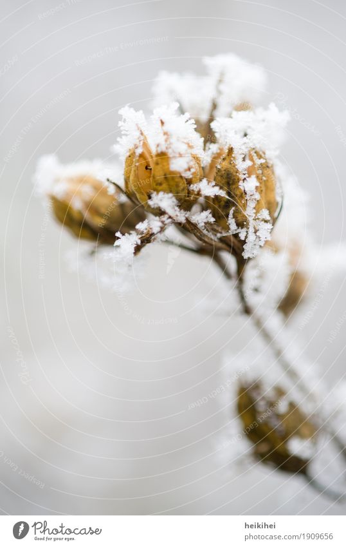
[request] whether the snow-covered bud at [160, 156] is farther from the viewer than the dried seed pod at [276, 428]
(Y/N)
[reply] N
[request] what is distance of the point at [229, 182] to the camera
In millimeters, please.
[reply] around 97mm
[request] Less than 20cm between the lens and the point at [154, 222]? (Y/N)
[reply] Y
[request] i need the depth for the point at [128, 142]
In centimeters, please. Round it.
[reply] around 10cm
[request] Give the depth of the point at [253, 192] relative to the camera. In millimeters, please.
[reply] around 99mm
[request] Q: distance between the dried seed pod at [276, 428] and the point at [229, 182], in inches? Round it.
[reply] around 2in
